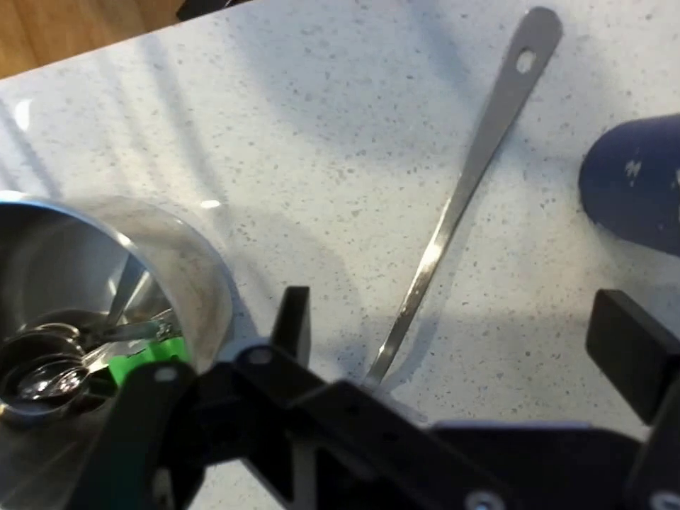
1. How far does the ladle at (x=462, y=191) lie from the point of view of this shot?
~33 cm
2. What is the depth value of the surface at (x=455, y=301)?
~35 cm
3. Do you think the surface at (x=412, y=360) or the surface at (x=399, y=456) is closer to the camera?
The surface at (x=399, y=456)
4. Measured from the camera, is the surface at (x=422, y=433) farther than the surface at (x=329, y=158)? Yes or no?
No
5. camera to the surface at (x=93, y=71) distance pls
~33 cm
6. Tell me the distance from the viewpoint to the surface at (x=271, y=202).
~34 cm
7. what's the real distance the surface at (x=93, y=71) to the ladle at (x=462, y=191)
~25 cm
